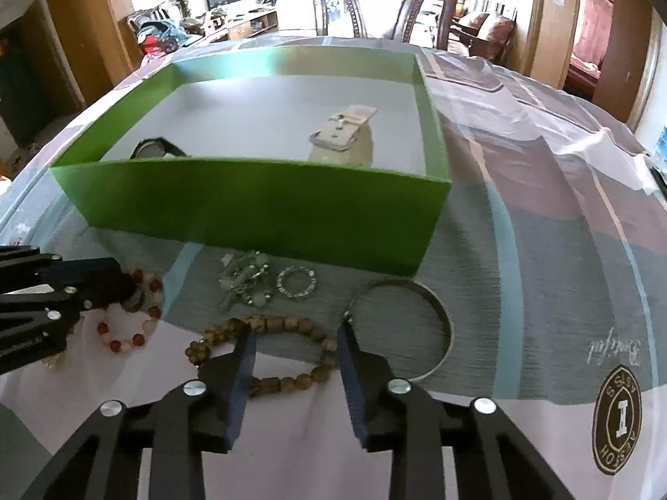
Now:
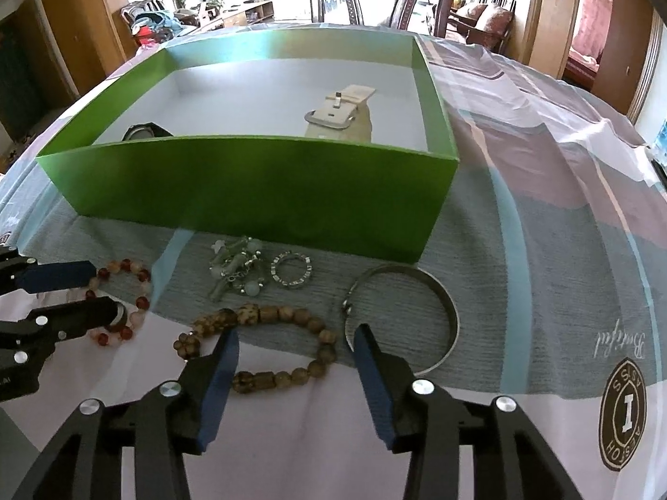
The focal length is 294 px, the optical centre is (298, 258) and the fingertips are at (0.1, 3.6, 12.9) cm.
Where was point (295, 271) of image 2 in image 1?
[300, 284]
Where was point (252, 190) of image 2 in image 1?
[259, 208]
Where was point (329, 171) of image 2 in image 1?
[332, 192]
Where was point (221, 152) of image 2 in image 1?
[229, 173]
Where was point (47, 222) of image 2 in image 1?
[58, 232]
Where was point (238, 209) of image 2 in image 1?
[246, 225]
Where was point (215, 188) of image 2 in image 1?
[224, 205]
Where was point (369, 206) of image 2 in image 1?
[368, 224]
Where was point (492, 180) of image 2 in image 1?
[488, 194]
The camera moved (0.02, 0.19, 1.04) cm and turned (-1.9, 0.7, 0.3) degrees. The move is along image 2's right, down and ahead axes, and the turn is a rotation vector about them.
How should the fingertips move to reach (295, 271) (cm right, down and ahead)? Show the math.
In image 1: (300, 284)
Lens distortion: small
Corrected for the turn = (300, 284) rotated by (1.9, -0.7, -0.3) degrees = (297, 274)
Parallax in y = 274 − 271 = 3 px, too small to triangulate
Depth ≈ 15.7 cm
Right of the camera = (x − centre x) × depth ÷ focal length = (295 − 298) × 15.7 ÷ 294 = -0.2 cm
Down from the camera = (y − centre y) × depth ÷ focal length = (271 − 258) × 15.7 ÷ 294 = 0.7 cm
Offset = (right, down, depth) − fingertips = (-0.2, 0.7, 15.7) − (0.1, 3.6, 12.9) = (-0.3, -2.9, 2.8) cm
Is that point where the fingertips would close? no
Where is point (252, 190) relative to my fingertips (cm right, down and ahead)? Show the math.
In image 1: (259, 208)
Lens distortion: small
Corrected for the turn = (259, 208) rotated by (1.9, -0.7, -0.3) degrees = (255, 198)
Parallax in y = 198 − 190 = 8 px, too small to triangulate
Depth ≈ 13.3 cm
Right of the camera = (x − centre x) × depth ÷ focal length = (252 − 298) × 13.3 ÷ 294 = -2.1 cm
Down from the camera = (y − centre y) × depth ÷ focal length = (190 − 258) × 13.3 ÷ 294 = -3.1 cm
Offset = (right, down, depth) − fingertips = (-2.1, -3.1, 13.3) − (0.1, 3.6, 12.9) = (-2.2, -6.7, 0.4) cm
Is that point where the fingertips would close? no
